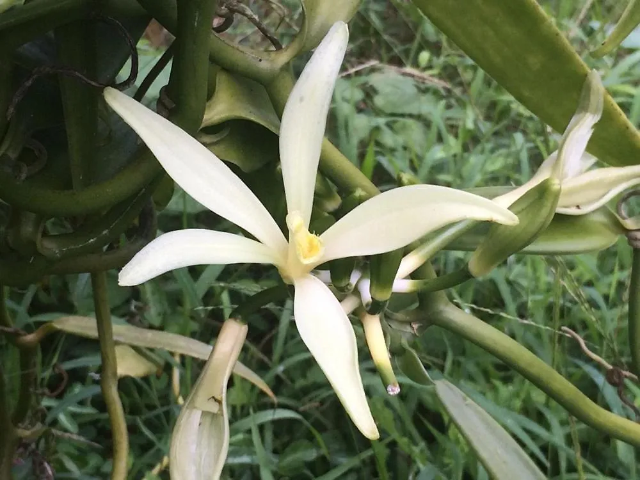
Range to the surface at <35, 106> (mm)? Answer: 275 millimeters.
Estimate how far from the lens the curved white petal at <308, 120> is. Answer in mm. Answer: 232 millimeters.
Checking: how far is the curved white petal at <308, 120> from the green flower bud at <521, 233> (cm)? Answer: 6.3 centimeters.
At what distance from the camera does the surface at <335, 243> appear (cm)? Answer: 23.4 centimeters.
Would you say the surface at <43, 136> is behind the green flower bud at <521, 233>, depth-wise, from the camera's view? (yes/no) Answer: Yes.
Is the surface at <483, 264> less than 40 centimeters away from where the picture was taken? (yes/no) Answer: Yes.
